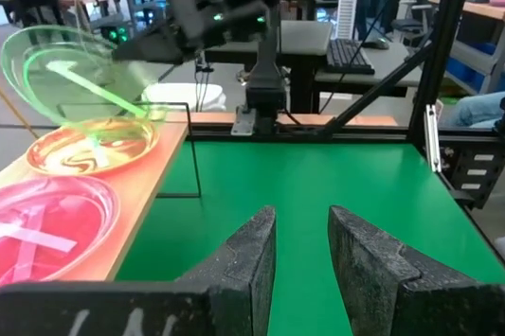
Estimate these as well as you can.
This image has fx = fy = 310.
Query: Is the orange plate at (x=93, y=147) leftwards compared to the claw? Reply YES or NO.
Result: YES
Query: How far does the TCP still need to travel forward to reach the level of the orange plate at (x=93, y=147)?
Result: 28.9 cm
